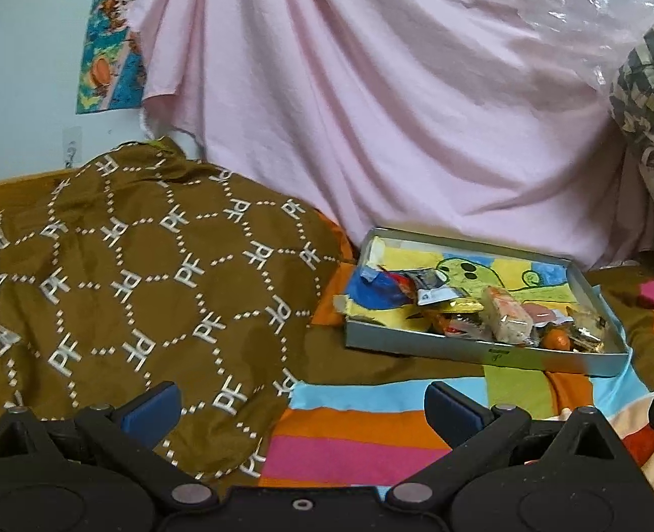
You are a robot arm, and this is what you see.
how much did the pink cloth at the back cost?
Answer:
can't tell from a photo
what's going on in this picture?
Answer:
a black two-jawed gripper is facing a bed with a brown patterned cover, a striped colourful cloth and a shallow grey tray of small wrapped items, with a pink cloth hanging behind.
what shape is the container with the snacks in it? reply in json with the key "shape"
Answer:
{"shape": "rectangular"}
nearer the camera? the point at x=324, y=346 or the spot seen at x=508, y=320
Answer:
spot seen at x=508, y=320
